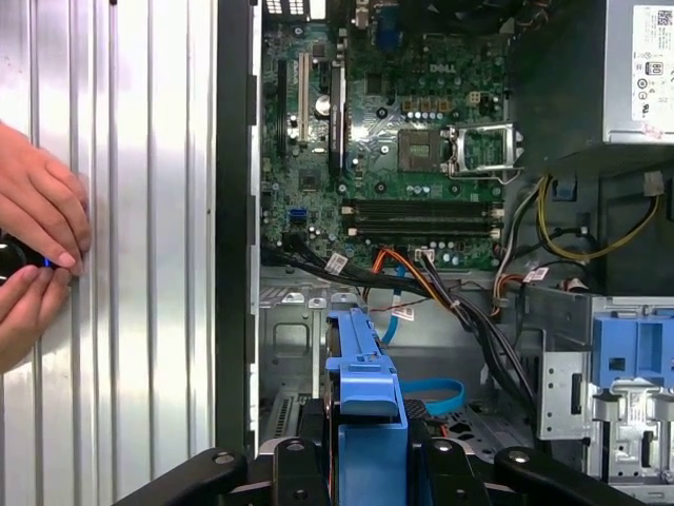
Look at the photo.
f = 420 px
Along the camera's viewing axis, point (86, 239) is 424 mm out.
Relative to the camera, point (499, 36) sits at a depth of 419 mm.
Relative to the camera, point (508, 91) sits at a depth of 429 mm.
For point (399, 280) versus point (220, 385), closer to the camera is point (220, 385).
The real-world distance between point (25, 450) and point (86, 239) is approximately 233 mm.
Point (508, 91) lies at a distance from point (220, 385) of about 393 mm.
